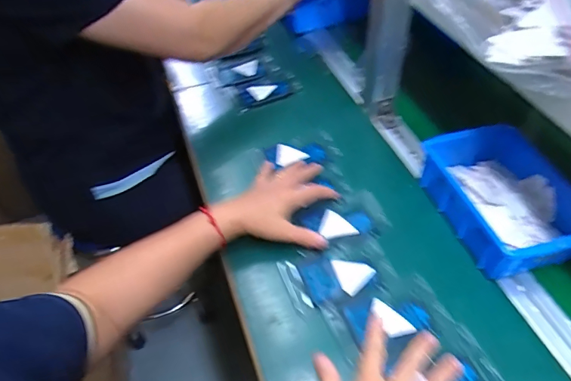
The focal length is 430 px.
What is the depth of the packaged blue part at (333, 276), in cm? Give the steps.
Edge pixels: (287, 291), (371, 263)
True span ~ 10.9 cm
Span in pixels = sqrt((371 - 287)**2 + (291 - 263)**2) = 89 px
Depth = focal length * true span / span in pixels = 430 * 10.9 / 89 = 52.7 cm
